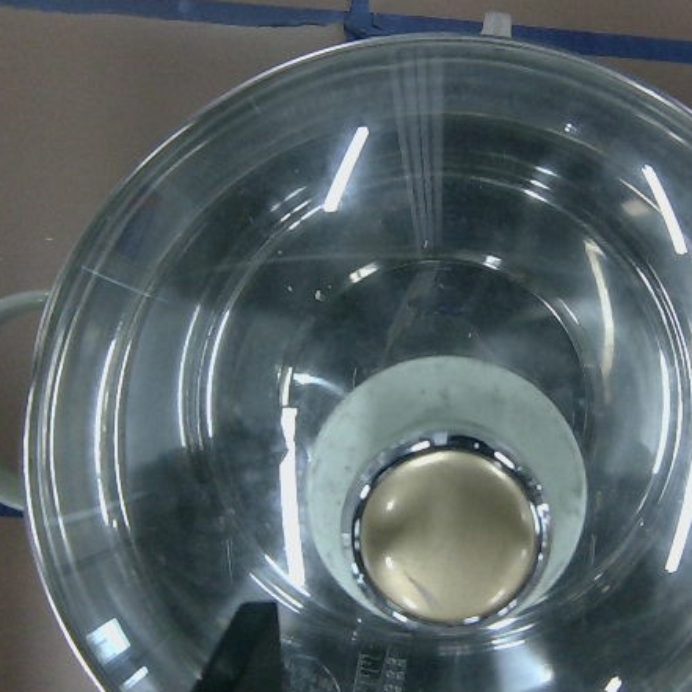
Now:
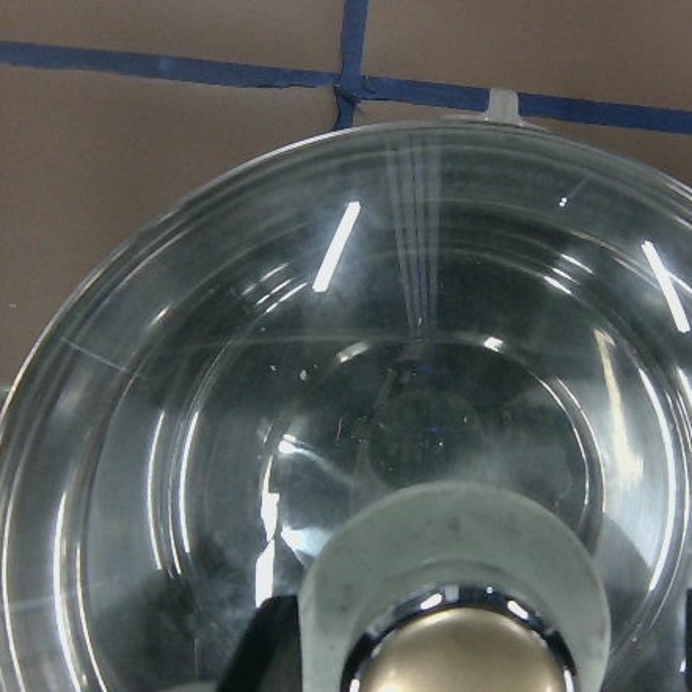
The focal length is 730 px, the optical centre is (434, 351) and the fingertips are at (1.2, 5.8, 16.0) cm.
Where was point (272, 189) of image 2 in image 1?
[280, 103]
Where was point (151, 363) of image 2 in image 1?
[174, 283]
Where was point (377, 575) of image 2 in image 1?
[376, 436]
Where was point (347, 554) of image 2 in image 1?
[350, 420]
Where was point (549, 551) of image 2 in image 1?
[531, 418]
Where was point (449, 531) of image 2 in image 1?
[440, 398]
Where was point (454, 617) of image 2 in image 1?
[441, 458]
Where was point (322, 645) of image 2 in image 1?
[330, 502]
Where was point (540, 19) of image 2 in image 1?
out of view
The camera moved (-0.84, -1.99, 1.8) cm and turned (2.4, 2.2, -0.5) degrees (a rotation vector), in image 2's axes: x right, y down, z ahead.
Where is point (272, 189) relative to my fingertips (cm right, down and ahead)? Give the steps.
Match in image 1: (280, 103)
Lens distortion: small
Corrected for the turn = (280, 103) rotated by (-2.4, -2.2, 0.5) degrees = (255, 133)
Disparity in y = 133 - 189 = -56 px
Pixels from centre = 133 - 351 = -218 px
Depth = (focal length · move down - pixels from centre · move ahead) / disparity = (730 · (-1.99) - (-218) · 1.8) / (-56) = (-1452.7 - (-392.4)) / (-56) = -1060.3 / (-56) = 18.9 cm
Right of the camera = (x - centre x) · depth / focal length = (272 - 434) · 18.9 / 730 = -4.2 cm
Down from the camera = (y - centre y) · depth / focal length = (189 - 351) · 18.9 / 730 = -4.2 cm
Offset = (right, down, depth) - fingertips = (-4.2, -4.2, 18.9) - (1.2, 5.8, 16.0) = (-5.4, -10.0, 2.9) cm
If I closed now, would that point be between the fingertips? no
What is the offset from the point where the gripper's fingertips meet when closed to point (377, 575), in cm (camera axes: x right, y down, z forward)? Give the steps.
Match in image 1: (376, 436)
Lens distortion: small
Corrected for the turn = (376, 436) rotated by (-2.4, -2.2, 0.5) degrees = (346, 467)
Disparity in y = 467 - 575 = -108 px
Pixels from centre = 467 - 351 = 116 px
Depth = (focal length · move down - pixels from centre · move ahead) / disparity = (730 · (-1.99) - 116 · 1.8) / (-108) = (-1452.7 - 208.8) / (-108) = -1661.5 / (-108) = 15.4 cm
Right of the camera = (x - centre x) · depth / focal length = (377 - 434) · 15.4 / 730 = -1.2 cm
Down from the camera = (y - centre y) · depth / focal length = (575 - 351) · 15.4 / 730 = 4.7 cm
Offset = (right, down, depth) - fingertips = (-1.2, 4.7, 15.4) - (1.2, 5.8, 16.0) = (-2.4, -1.1, -0.6) cm
If I closed now, would that point be between the fingertips? maybe
